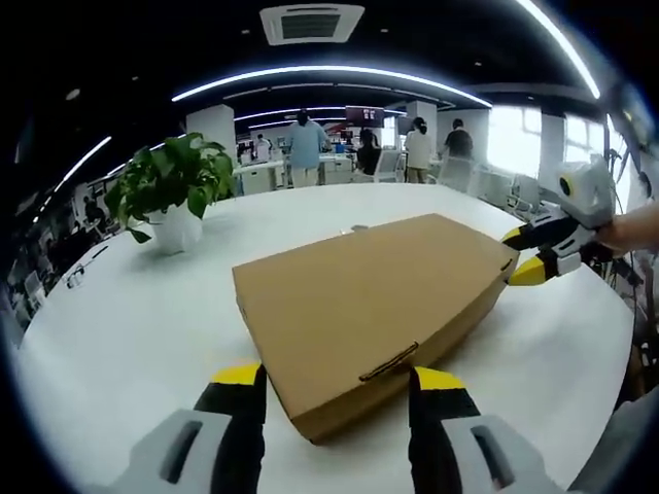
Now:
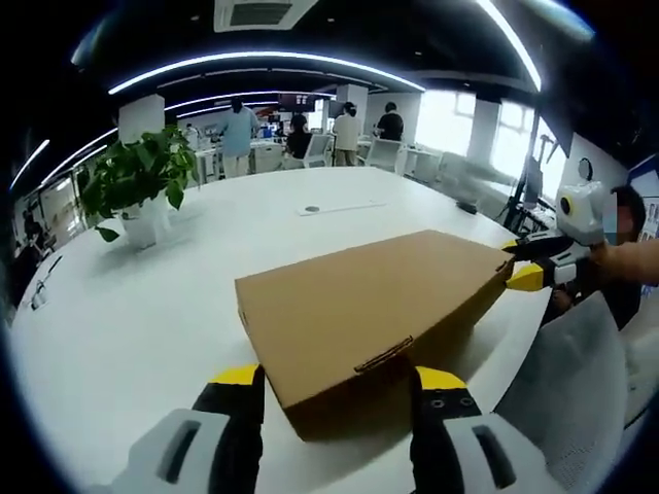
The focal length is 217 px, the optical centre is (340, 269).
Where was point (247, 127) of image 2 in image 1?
[315, 140]
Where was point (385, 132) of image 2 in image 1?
[453, 149]
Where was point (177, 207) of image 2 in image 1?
[200, 216]
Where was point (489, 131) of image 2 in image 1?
[557, 149]
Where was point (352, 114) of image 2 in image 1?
[423, 131]
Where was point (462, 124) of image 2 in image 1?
[531, 142]
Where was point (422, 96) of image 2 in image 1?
[490, 112]
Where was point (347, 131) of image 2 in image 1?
[418, 148]
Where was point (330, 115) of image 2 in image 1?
[400, 132]
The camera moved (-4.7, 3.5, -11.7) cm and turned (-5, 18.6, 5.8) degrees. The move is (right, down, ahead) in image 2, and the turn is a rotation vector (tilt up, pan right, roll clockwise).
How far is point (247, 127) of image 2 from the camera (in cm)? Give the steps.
In image 1: (315, 140)
Lens distortion: too large to triangulate
Depth ~ 204.0 cm
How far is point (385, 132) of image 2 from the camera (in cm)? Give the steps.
In image 1: (453, 149)
Lens distortion: too large to triangulate
Depth ~ 285.3 cm
